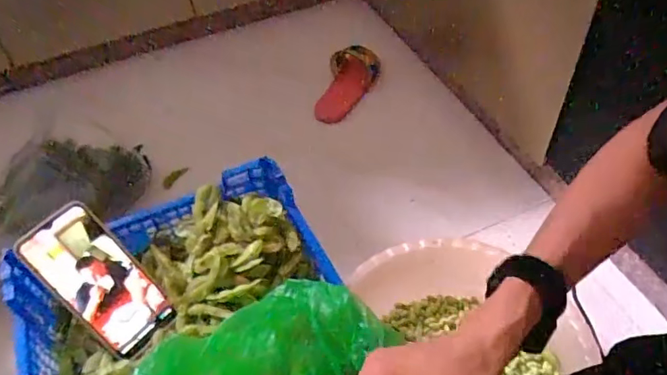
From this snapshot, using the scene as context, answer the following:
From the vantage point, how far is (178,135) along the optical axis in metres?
0.966

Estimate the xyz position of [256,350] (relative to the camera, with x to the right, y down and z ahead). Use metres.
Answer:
(-0.069, 0.146, 0.460)

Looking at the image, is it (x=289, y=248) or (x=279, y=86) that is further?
(x=279, y=86)

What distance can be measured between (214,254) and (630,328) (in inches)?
24.48

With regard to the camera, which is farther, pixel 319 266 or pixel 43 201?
pixel 43 201

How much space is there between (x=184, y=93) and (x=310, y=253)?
2.009 feet

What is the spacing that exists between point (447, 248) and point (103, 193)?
605 millimetres

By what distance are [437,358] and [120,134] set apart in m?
0.779

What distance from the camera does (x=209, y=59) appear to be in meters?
1.053

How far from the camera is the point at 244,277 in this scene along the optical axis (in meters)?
0.530

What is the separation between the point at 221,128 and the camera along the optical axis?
985 mm

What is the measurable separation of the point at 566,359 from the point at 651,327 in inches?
8.58

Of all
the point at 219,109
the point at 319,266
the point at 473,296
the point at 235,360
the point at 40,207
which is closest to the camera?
the point at 235,360

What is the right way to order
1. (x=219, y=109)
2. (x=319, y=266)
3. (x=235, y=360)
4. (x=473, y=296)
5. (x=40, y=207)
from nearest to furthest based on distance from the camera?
1. (x=235, y=360)
2. (x=319, y=266)
3. (x=473, y=296)
4. (x=40, y=207)
5. (x=219, y=109)

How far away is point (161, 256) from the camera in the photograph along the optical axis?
564 millimetres

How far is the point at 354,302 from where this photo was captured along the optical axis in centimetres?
47.9

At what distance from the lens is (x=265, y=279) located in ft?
1.760

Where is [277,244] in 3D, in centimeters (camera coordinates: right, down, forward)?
(-6.0, 6.1, 54.6)

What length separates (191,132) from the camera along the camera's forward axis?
0.976 meters

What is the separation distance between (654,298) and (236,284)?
60.7cm

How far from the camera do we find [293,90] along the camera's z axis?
1.024 metres

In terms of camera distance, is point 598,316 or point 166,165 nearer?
point 598,316

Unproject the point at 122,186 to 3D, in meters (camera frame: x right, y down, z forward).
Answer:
(-0.376, -0.001, 0.913)
